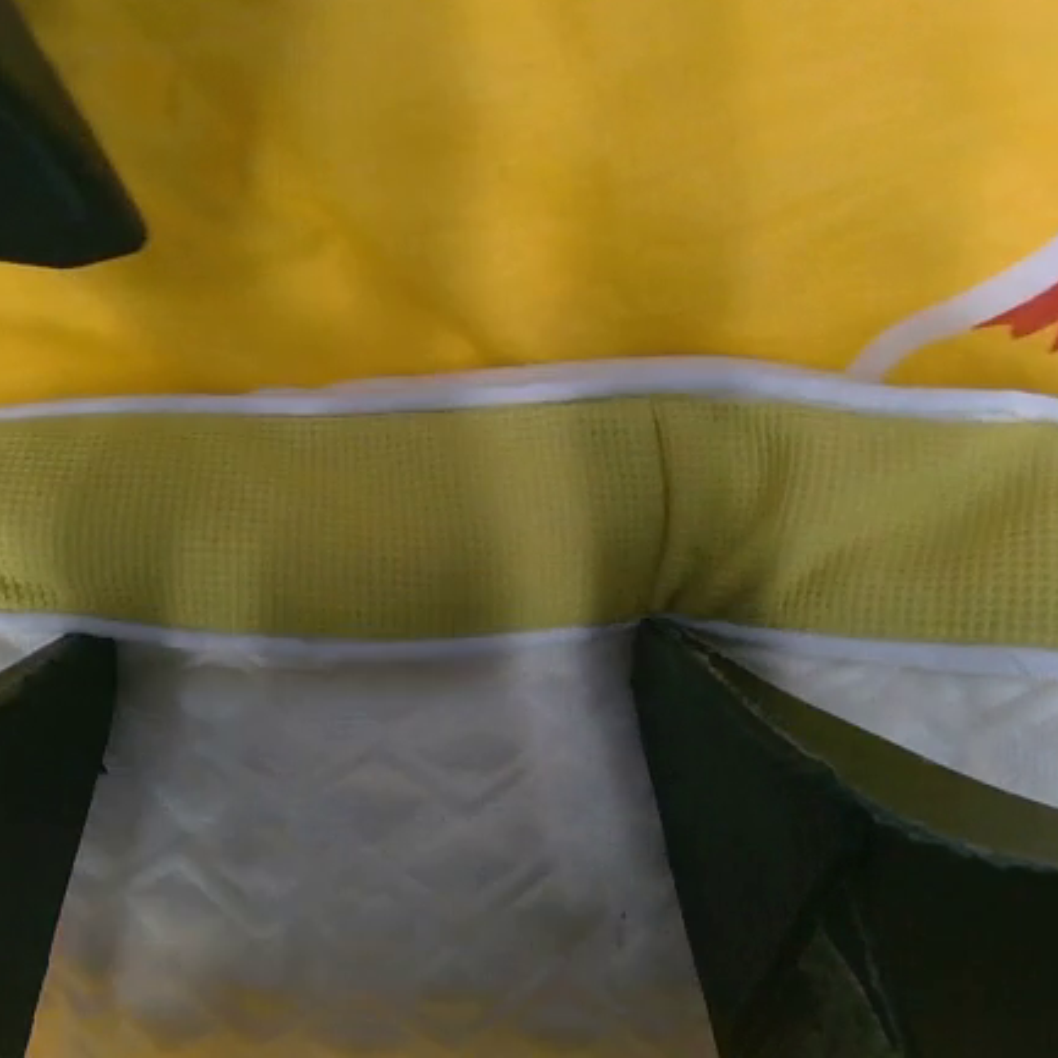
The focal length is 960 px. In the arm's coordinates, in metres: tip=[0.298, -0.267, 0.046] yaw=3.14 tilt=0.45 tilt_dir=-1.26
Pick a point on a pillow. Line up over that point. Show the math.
Pillow: pixel (367, 863)
Where the gripper would land: (378, 636)
Error right in the picture ≈ 0.002 m
Error up in the picture ≈ -0.026 m
Picture right, in the arm's axes = (cos(yaw), sin(yaw)) = (cos(3.14), sin(3.14)) = (-1.000, 0.002)
Picture up, in the arm's axes = (-sin(yaw), cos(yaw)) = (-0.002, -1.000)
Move = error right · picture right + error up · picture up = 0.002 · (-1.000, 0.002) + (-0.026) · (-0.002, -1.000) = (-0.002, 0.026) m
New position = tip + move = (0.298, -0.267) + (-0.002, 0.026) = (0.296, -0.241) m
Length of the move = √((-0.002)² + 0.026²) = 0.026 m
Already lined up (within 0.02 m)? 0.026 ≥ 0.02, so no
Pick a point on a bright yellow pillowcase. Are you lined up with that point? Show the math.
Bright yellow pillowcase: pixel (489, 130)
Where the gripper would land: (378, 636)
Error right in the picture ≈ 0.013 m
Error up in the picture ≈ 0.073 m
Picture right, in the arm's axes = (cos(yaw), sin(yaw)) = (cos(3.14), sin(3.14)) = (-1.000, 0.002)
Picture up, in the arm's axes = (-sin(yaw), cos(yaw)) = (-0.002, -1.000)
Move = error right · picture right + error up · picture up = 0.013 · (-1.000, 0.002) + 0.073 · (-0.002, -1.000) = (-0.013, -0.073) m
New position = tip + move = (0.298, -0.267) + (-0.013, -0.073) = (0.285, -0.340) m
Length of the move = √((-0.013)² + (-0.073)²) = 0.074 m
Lined up (within 0.02 m)? 0.074 ≥ 0.02, so no
